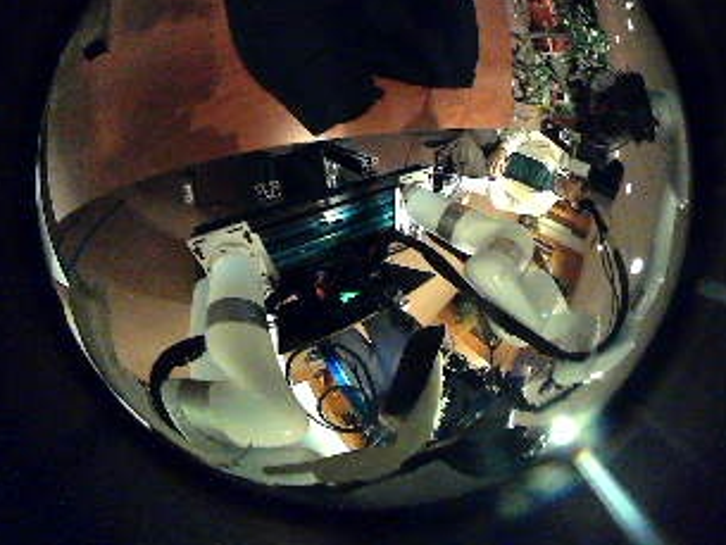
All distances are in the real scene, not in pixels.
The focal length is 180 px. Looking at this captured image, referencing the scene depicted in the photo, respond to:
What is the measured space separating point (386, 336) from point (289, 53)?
86.5 cm

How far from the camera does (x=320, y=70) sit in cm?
12.0

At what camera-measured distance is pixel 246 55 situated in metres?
0.073

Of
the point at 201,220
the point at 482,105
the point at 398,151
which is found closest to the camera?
the point at 482,105

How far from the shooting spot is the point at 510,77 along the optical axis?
256mm

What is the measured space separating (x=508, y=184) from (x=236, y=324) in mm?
1317

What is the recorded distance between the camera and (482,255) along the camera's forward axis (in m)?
0.266

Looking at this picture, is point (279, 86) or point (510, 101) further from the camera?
point (510, 101)

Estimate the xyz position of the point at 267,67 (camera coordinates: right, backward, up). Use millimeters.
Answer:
(-119, -95, 212)

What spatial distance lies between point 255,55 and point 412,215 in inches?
17.66

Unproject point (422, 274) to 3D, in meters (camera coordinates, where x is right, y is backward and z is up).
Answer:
(0.144, -0.454, -0.012)

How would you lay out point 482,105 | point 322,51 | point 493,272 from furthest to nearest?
point 482,105, point 493,272, point 322,51

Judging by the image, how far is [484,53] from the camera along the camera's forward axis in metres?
0.167

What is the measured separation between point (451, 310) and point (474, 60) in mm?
5104

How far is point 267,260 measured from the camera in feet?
1.182

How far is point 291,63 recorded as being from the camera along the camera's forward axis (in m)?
0.100

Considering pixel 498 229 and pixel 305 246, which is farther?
pixel 305 246

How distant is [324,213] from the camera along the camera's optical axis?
358 millimetres

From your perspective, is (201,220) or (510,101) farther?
(201,220)

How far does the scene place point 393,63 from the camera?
14.1 centimetres

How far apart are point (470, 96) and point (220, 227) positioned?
653mm

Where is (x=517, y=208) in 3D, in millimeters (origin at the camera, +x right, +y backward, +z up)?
(1001, -895, 290)

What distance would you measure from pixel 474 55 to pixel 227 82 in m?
0.553
